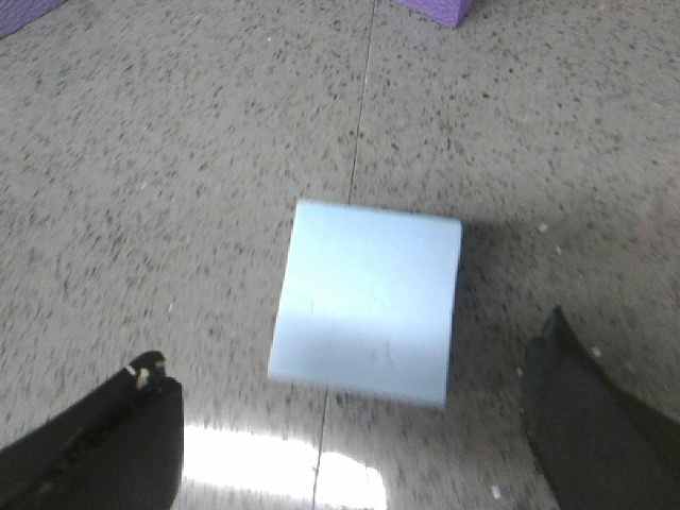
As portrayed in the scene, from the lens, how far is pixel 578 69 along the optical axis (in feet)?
0.824

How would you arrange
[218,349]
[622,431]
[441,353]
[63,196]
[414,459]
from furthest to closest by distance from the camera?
[63,196] > [218,349] > [414,459] > [441,353] > [622,431]

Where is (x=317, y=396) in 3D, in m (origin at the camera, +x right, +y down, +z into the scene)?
(-0.009, 0.068, 0.232)

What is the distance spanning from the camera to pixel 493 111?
251 mm

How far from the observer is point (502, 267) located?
23.4 cm

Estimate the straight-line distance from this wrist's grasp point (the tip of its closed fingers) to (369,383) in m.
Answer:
0.059

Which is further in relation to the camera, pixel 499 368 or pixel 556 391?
pixel 499 368

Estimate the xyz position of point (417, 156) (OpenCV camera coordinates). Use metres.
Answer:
(0.038, -0.041, 0.251)

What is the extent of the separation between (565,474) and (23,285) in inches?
10.03

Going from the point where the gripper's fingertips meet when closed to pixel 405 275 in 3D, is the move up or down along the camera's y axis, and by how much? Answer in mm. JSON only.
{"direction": "up", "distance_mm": 21}

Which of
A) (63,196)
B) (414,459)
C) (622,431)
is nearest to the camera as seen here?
(622,431)

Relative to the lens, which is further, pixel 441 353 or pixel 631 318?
pixel 631 318

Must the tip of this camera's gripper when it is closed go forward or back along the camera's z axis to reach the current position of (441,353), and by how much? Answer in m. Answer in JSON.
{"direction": "forward", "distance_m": 0.056}

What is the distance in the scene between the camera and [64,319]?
252 mm

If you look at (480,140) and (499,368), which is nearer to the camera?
(499,368)

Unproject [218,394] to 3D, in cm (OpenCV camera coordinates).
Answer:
(-5.3, 6.9, 23.7)

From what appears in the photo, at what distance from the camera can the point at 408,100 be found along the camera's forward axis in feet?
0.847

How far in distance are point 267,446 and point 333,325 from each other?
84mm

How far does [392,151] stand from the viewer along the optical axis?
25.3cm

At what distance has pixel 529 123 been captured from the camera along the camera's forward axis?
0.813 feet

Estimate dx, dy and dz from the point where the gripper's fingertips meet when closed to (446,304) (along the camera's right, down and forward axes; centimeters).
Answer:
(3.4, -1.1, 6.0)

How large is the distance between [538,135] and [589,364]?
0.170 metres

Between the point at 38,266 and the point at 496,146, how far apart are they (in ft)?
0.754

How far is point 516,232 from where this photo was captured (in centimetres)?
23.7

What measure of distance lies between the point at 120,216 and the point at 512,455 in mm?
211

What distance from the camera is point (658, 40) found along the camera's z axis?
0.820 ft

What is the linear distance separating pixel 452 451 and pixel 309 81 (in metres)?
0.186
